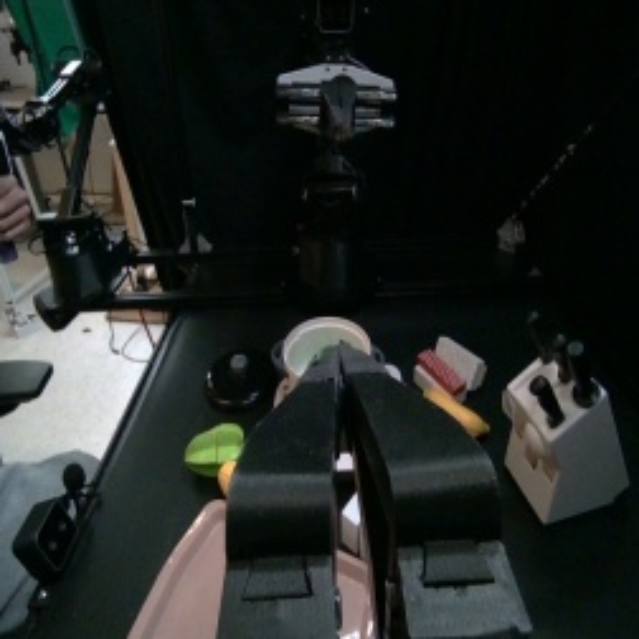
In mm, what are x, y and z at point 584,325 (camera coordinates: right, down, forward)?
(478, 9, 709)

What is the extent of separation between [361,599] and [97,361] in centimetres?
178.0

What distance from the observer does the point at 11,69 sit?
7.321ft

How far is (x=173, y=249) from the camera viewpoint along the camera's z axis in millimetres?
957

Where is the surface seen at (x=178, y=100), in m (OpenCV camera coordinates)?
(-0.285, -0.333, 0.800)

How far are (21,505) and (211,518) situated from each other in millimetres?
351

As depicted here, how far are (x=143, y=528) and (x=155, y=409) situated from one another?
6.69 inches

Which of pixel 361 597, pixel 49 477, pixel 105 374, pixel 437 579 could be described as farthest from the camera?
pixel 105 374

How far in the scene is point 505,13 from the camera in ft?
2.521

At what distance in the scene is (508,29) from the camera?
2.547ft

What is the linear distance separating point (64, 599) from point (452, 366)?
530 millimetres

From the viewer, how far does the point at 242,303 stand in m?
0.798

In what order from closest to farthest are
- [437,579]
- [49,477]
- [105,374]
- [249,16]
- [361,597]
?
[437,579]
[361,597]
[49,477]
[249,16]
[105,374]

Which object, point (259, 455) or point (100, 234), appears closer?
point (259, 455)

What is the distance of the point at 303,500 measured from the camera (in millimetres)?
72

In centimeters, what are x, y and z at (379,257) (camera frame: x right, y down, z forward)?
(13.9, -10.9, 93.0)

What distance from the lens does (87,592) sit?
1.311ft

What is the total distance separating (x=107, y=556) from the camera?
0.426 meters

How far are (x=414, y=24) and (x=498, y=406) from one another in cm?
58.1

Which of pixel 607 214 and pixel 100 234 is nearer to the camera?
pixel 607 214

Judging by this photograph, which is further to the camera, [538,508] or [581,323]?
[581,323]

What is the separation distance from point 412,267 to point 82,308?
67.9cm

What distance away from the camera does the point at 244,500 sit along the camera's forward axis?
72mm
